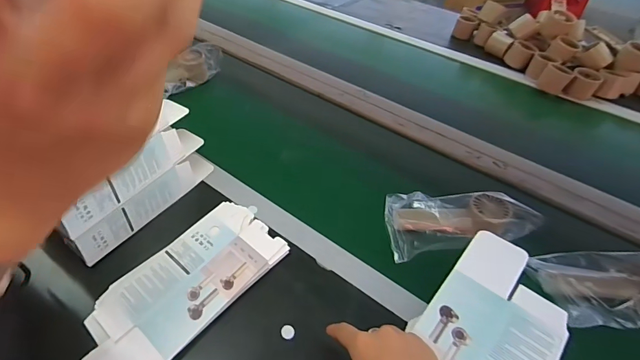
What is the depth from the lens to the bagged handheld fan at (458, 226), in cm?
54.5
